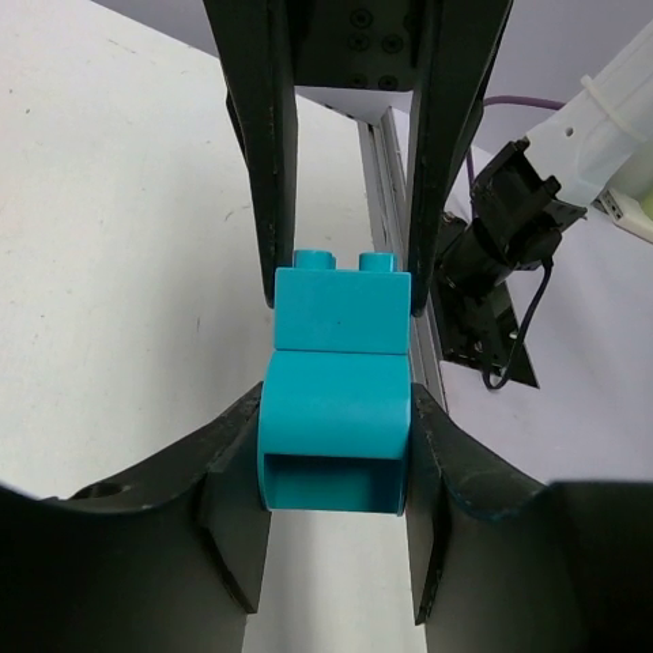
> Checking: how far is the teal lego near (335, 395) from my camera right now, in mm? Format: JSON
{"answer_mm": 115}
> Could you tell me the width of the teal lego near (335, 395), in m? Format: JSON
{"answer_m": 0.032}
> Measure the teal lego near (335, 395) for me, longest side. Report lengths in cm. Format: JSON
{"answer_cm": 5.7}
